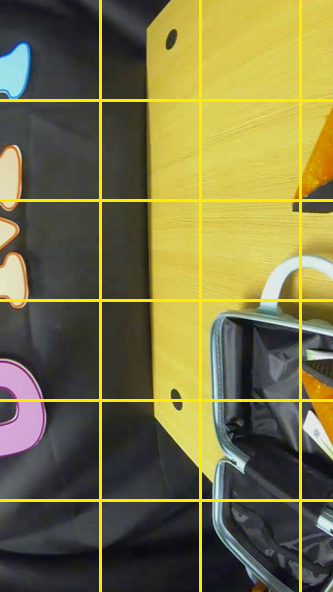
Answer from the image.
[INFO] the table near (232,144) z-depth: 412 millimetres.
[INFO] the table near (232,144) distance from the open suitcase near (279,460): 491 millimetres.
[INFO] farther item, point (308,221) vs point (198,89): Point (198,89).
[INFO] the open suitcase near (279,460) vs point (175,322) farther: Point (175,322).
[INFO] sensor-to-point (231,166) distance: 425 millimetres.
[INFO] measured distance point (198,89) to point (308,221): 361 millimetres.
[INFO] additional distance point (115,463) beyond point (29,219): 138 millimetres.
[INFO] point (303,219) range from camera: 323 millimetres.
